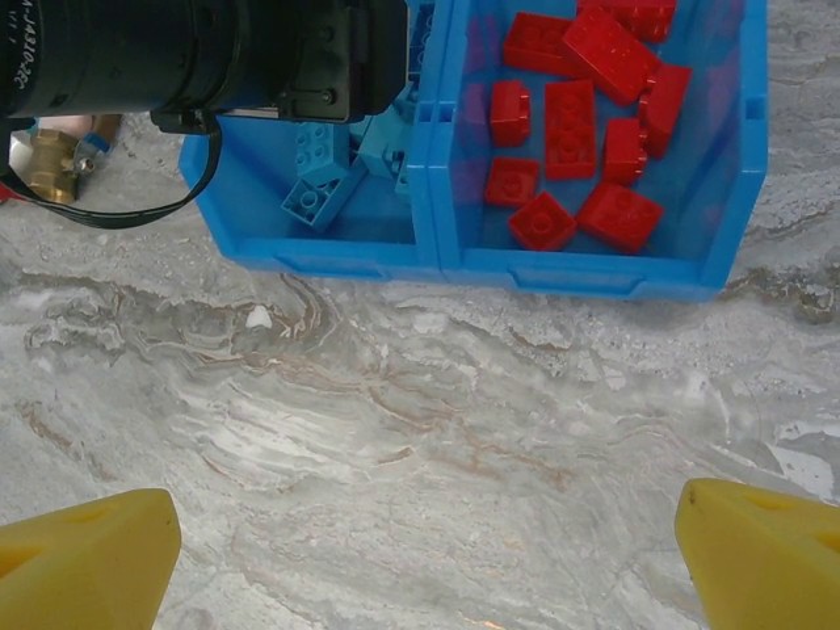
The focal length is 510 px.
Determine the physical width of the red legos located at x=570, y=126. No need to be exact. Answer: 3 cm
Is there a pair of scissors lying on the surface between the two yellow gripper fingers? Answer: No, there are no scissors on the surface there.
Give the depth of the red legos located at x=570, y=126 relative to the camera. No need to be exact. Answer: 35 cm
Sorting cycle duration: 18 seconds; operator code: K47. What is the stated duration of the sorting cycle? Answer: 18 seconds.
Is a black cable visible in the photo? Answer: Yes, it is.
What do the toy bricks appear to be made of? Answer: Plastic.
